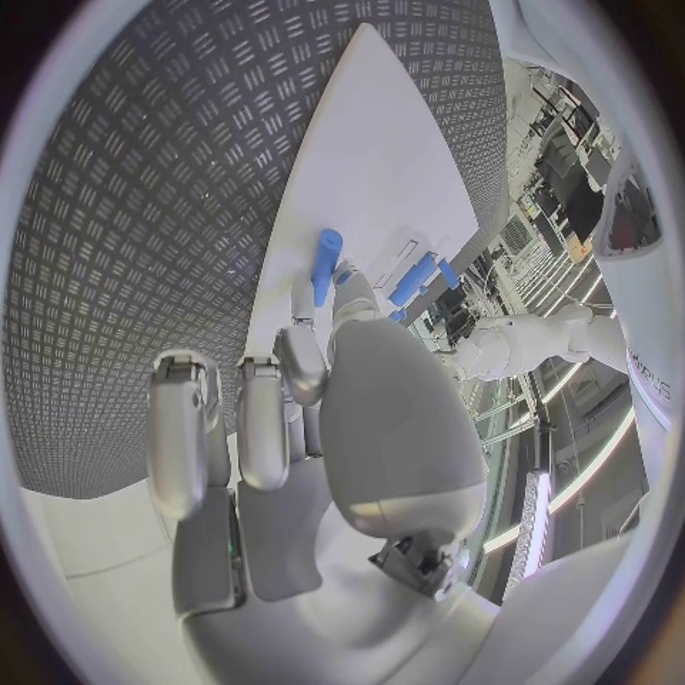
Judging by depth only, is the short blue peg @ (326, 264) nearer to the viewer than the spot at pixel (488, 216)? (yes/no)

yes

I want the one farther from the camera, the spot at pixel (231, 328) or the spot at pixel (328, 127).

spot at pixel (231, 328)

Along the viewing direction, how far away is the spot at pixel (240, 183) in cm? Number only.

6.4

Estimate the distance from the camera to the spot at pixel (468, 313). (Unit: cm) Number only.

144.5

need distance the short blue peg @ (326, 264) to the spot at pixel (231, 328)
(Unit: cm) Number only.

8.1

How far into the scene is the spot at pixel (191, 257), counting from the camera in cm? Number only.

7.4

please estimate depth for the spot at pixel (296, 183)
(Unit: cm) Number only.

7.6

